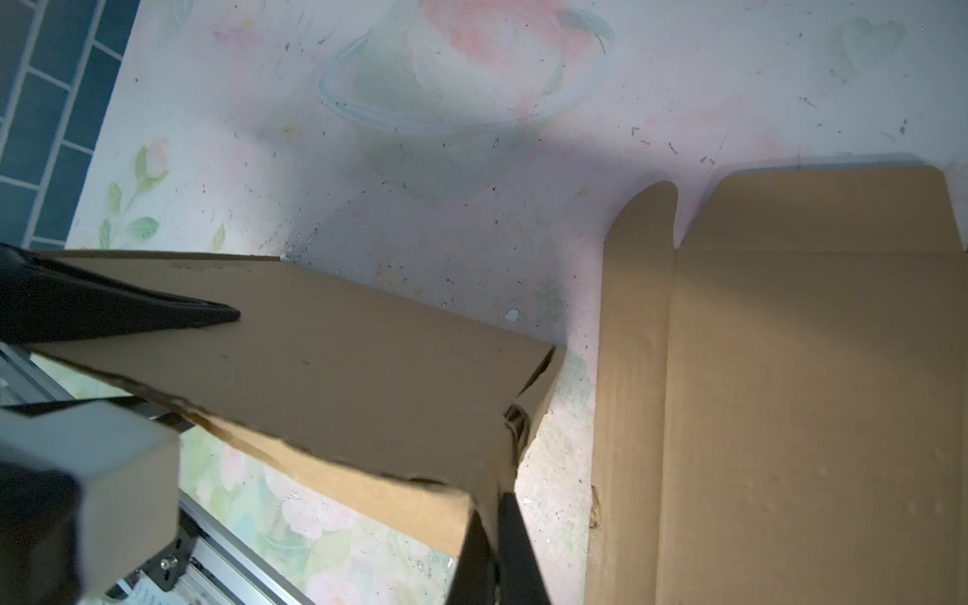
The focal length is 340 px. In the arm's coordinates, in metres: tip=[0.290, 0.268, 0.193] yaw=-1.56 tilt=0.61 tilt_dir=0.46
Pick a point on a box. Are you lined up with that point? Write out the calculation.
Box: at (778, 475)
Going straight down, the gripper lands at: (555, 403)
Offset right in the picture ≈ 0.146 m
Offset up in the picture ≈ -0.038 m
Picture right, in the arm's axes = (cos(yaw), sin(yaw)) = (cos(-1.56), sin(-1.56)) = (0.011, -1.000)
Picture up, in the arm's axes = (-sin(yaw), cos(yaw)) = (1.000, 0.011)
Move = offset right * picture right + offset up * picture up = 0.146 * (0.011, -1.000) + (-0.038) * (1.000, 0.011) = (-0.036, -0.146) m
New position = tip + move = (0.290, 0.268) + (-0.036, -0.146) = (0.254, 0.122) m
Length of the move = sqrt((-0.036)^2 + (-0.146)^2) = 0.150 m
Lined up (within 0.02 m)? 0.150 >= 0.02, so no
